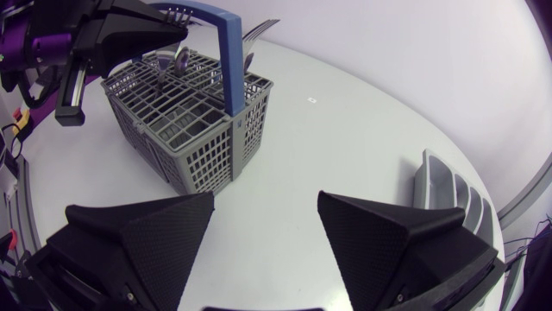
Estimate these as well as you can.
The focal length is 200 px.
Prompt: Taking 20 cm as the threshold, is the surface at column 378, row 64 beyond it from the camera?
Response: Yes

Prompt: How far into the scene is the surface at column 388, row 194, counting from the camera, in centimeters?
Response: Roughly 28.1 cm.

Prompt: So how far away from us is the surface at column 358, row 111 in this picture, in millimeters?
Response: 434 mm.

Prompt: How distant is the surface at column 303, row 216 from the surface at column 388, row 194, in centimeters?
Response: Best guess: 16.3 cm.

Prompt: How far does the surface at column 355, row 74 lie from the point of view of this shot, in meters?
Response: About 0.589 m.

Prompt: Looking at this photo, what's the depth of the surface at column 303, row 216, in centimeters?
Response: The depth is 24.5 cm.

